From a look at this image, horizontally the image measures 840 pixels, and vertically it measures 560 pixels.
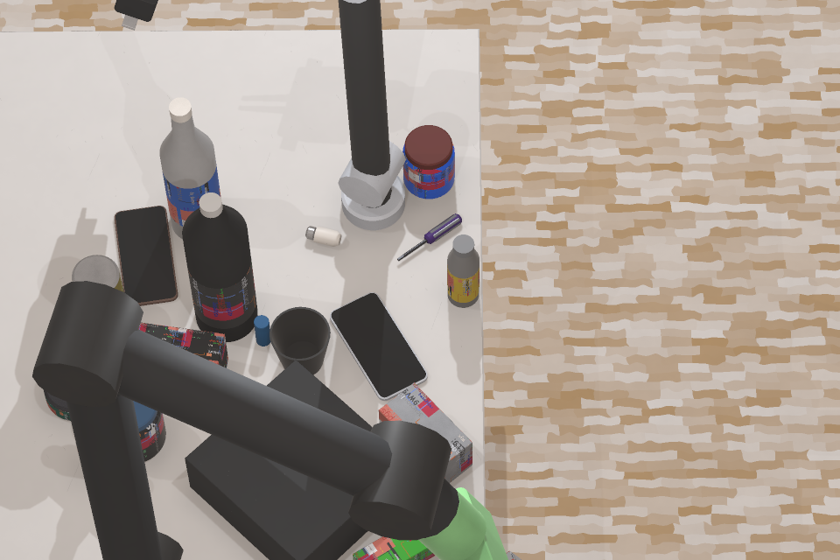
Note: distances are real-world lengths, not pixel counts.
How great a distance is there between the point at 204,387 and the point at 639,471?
1655 mm

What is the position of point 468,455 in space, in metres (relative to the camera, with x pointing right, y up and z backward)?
(0.066, -0.238, -3.874)

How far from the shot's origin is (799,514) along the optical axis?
4.64 metres

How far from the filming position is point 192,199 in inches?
156.84

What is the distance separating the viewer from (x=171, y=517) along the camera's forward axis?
387.9cm

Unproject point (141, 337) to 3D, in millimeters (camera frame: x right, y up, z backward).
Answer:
(-307, -63, -3138)

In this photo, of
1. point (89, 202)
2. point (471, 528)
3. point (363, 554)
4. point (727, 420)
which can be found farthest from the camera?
point (727, 420)

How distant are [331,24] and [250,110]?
37.32 inches

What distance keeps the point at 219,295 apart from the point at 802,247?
4.468 feet

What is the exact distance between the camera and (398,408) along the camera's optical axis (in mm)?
3875

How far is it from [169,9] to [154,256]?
116.3cm

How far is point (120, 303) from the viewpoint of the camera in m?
3.12

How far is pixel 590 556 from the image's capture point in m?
4.61

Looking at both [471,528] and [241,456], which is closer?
[471,528]

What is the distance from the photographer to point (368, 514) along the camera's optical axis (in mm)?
3239

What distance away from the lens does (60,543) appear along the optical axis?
12.670 ft

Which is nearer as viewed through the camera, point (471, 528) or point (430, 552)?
point (471, 528)

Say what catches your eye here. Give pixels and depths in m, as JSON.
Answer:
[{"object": "cylinder", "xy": [262, 330], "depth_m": 3.964}]
